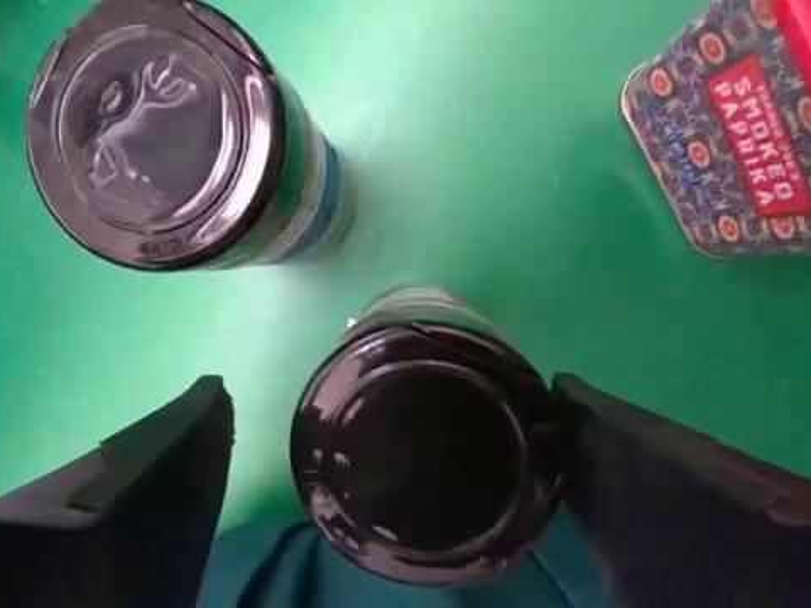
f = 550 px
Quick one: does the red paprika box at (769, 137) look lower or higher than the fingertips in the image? Higher
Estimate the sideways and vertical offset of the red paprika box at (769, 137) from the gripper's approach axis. 8.3 centimeters right / 5.0 centimeters up
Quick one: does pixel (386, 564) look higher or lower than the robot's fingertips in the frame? Lower
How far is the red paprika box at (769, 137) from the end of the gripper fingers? Around 10.0 centimeters
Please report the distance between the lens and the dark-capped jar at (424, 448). Around 8.3 centimeters
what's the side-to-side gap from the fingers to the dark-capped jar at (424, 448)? 0.3 centimeters right
